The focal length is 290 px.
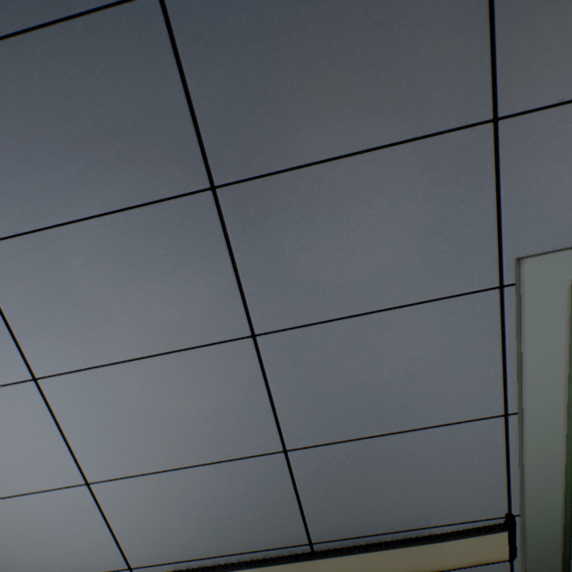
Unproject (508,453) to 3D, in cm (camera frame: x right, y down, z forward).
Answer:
(84, 63, 107)

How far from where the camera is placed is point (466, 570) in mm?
1233

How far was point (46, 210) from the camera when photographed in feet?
2.88

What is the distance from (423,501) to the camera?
114 cm

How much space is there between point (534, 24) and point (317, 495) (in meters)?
1.64

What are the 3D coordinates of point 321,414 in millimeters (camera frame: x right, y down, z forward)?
(129, 469, 1045)

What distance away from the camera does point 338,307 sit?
3.08ft

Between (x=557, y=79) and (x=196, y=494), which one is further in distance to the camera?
(x=196, y=494)

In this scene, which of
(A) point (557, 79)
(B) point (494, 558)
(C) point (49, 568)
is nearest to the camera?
(A) point (557, 79)

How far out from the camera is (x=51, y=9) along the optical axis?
74cm

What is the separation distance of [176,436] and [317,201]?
3.26 feet

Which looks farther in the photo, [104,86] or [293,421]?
[293,421]

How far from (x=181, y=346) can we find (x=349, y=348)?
57cm

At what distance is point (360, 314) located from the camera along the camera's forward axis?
0.94 metres

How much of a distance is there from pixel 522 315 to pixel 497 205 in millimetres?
363

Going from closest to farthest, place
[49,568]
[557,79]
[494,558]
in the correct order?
[557,79], [494,558], [49,568]

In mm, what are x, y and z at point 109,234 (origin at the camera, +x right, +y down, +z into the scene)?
(-551, -160, 892)

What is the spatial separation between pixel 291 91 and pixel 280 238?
0.40m

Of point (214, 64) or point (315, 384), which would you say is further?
point (315, 384)

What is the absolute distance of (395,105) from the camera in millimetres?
786

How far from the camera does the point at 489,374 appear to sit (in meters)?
0.99

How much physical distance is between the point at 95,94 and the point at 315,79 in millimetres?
609

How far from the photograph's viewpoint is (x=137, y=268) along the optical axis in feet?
3.01
